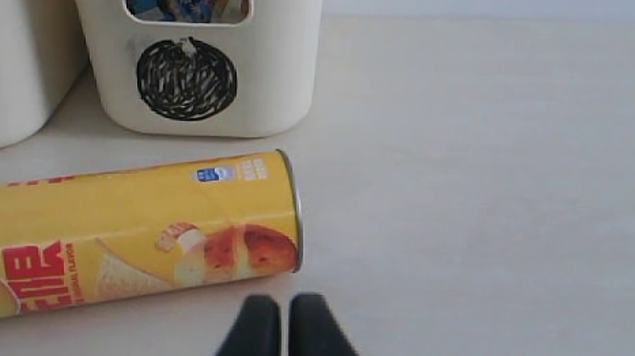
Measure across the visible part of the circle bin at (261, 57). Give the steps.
True span ≈ 15.7 cm
Edge pixels: (76, 0), (321, 0)
Span in pixels = 321 - 76 = 245 px
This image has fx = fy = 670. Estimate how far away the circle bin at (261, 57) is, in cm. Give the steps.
Distance from the camera = focal length * true span / span in pixels = 670 * 15.7 / 245 = 42.9 cm
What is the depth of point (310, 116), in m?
0.51
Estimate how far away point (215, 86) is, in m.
0.45
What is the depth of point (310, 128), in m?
0.50
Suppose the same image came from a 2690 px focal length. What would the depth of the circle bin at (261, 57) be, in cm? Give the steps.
Distance from the camera = focal length * true span / span in pixels = 2690 * 15.7 / 245 = 172.4 cm
